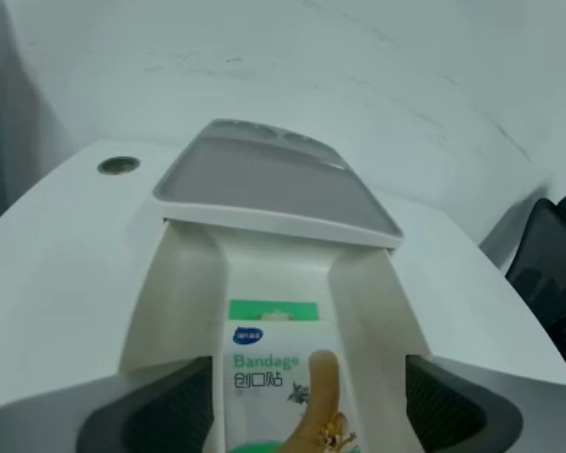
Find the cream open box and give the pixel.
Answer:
(167,307)

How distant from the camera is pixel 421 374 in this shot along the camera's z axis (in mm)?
53

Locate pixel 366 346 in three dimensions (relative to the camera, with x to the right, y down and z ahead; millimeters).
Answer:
(66, 96, 149)

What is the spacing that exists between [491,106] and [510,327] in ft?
1.845

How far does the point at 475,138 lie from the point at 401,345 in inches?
25.61

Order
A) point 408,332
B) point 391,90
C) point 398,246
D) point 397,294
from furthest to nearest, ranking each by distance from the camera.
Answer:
point 391,90 > point 398,246 > point 397,294 > point 408,332

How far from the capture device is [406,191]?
1.793ft

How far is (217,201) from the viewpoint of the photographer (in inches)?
5.63

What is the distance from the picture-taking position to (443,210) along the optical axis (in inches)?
23.51

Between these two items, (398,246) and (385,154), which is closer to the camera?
(398,246)

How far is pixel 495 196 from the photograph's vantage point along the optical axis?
0.580 metres

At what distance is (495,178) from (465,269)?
0.485 meters

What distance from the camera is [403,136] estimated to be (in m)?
0.456

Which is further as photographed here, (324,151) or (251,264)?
(324,151)

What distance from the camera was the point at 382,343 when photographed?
13.7 centimetres

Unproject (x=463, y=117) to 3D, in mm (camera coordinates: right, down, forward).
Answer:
(447, -298, 423)

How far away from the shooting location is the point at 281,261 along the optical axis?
0.697ft

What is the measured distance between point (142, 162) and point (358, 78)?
421mm
